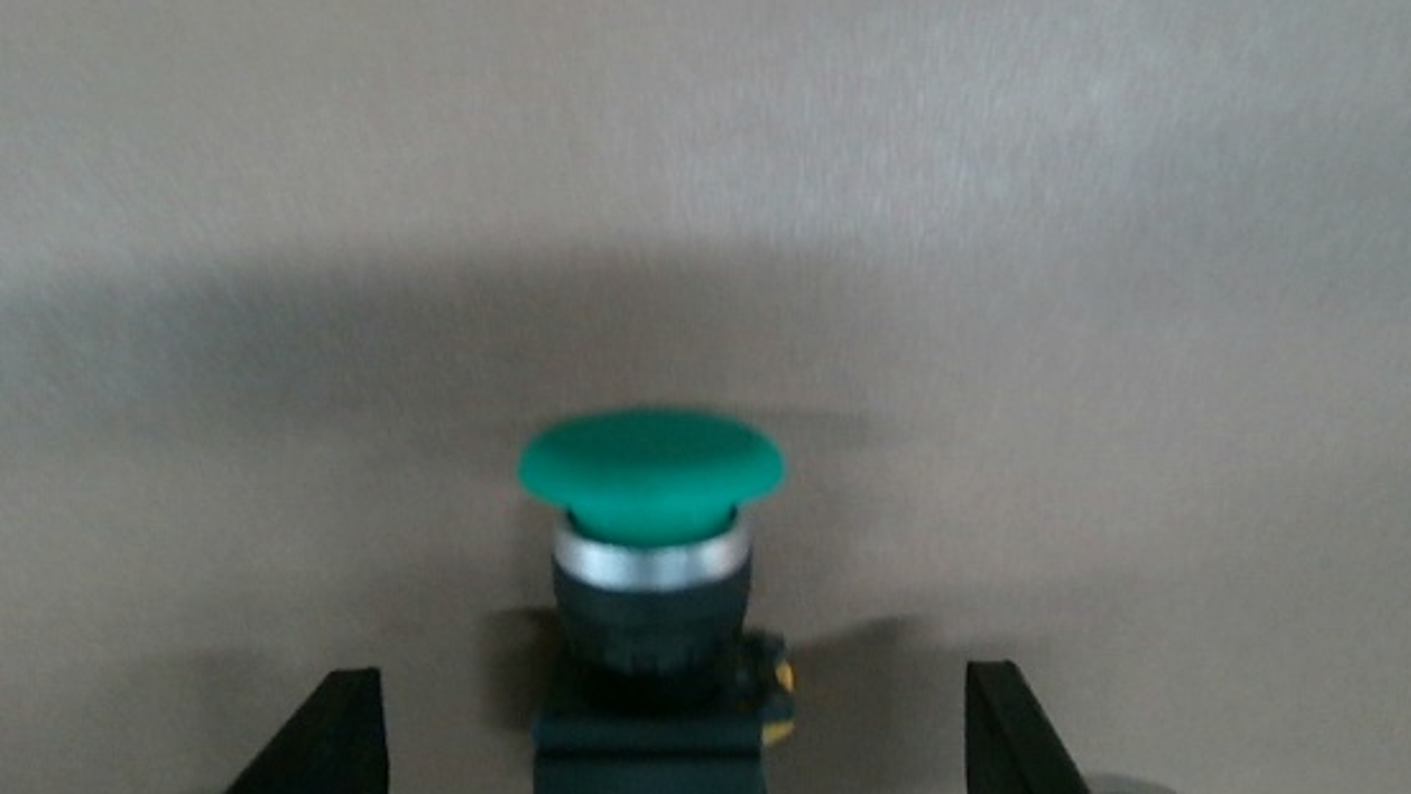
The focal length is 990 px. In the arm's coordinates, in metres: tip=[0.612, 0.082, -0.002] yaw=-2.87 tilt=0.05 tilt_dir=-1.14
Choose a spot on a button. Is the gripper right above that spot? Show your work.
Button: pixel (651, 665)
Going straight down, the gripper lands at: (676, 682)
Offset right in the image ≈ -0.002 m
Offset up in the image ≈ 0.013 m
Image right, in the arm's axes = (cos(yaw), sin(yaw)) = (cos(-2.87), sin(-2.87)) = (-0.963, -0.268)
Image up, in the arm's axes = (-sin(yaw), cos(yaw)) = (0.268, -0.963)
Move = offset right × image right + offset up × image up = -0.002 × (-0.963, -0.268) + 0.013 × (0.268, -0.963) = (0.005, -0.012) m
Target = tip + move = (0.612, 0.082) + (0.005, -0.012) = (0.617, 0.070) m
Distance to move = √(0.005² + (-0.012)²) = 0.013 m
Lined up (within 0.02 m)? 0.013 < 0.02, so yes
